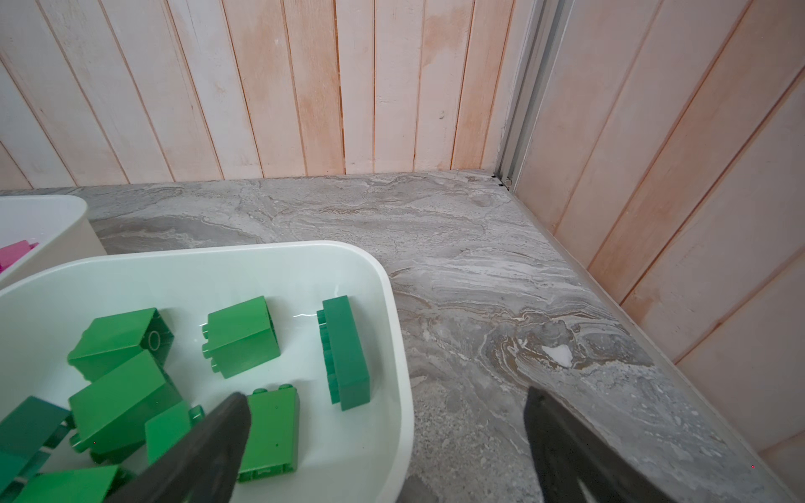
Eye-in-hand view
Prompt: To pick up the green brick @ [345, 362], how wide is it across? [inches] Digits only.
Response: 1.0

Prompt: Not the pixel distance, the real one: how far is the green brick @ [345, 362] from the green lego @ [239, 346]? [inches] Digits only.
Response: 2.9

